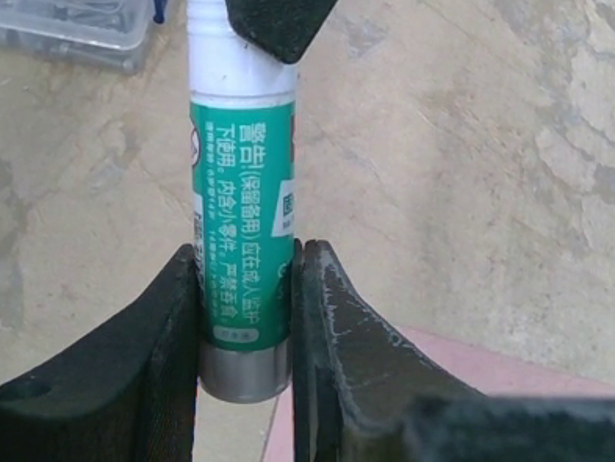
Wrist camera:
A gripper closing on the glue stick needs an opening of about 18 mm.
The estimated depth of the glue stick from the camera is 114 mm.
